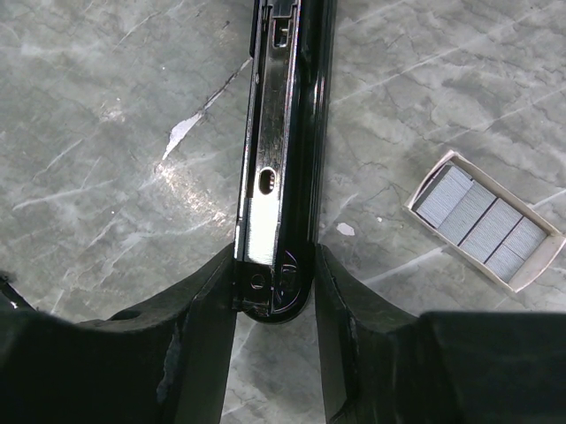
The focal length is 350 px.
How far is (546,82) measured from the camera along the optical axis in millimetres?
147

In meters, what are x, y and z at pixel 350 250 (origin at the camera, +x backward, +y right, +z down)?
(-0.156, 0.027, 0.018)

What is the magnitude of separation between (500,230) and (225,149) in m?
0.124

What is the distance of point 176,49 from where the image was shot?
0.525 ft

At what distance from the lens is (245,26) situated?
6.18 inches

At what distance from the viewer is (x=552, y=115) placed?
0.147 m

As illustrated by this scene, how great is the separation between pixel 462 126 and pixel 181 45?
0.131 metres

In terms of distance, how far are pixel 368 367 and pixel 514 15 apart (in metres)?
0.166

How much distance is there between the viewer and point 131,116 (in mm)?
163

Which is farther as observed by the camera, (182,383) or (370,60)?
(370,60)

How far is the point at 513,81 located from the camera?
148 mm

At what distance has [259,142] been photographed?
0.449ft

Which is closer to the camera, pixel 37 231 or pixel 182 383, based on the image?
pixel 182 383

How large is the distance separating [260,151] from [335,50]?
6.0cm

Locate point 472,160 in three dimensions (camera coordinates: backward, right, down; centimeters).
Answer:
(-15.0, 8.0, -2.2)

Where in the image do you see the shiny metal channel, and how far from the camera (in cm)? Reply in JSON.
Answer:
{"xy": [267, 142], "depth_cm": 13.6}

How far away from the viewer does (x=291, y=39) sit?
0.444 feet
